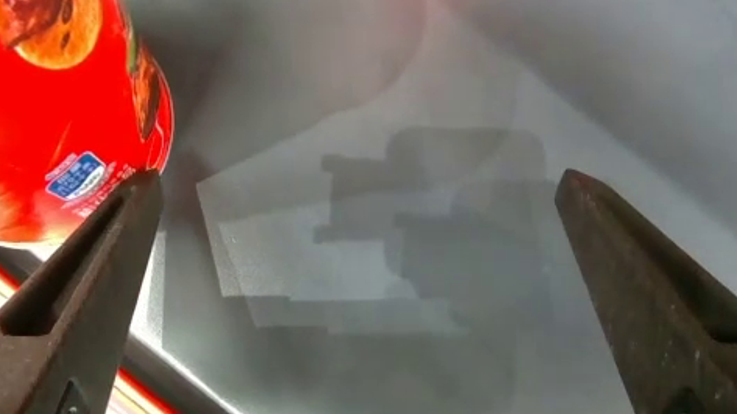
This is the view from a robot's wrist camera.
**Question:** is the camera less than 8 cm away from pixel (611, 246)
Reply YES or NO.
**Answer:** NO

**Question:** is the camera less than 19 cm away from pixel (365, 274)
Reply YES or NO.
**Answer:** YES

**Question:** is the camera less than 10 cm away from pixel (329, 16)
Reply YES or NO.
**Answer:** NO

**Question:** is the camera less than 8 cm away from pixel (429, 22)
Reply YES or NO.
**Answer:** NO

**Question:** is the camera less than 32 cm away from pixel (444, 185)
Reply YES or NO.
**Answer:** YES

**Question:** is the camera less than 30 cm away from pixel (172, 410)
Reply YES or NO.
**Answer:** YES

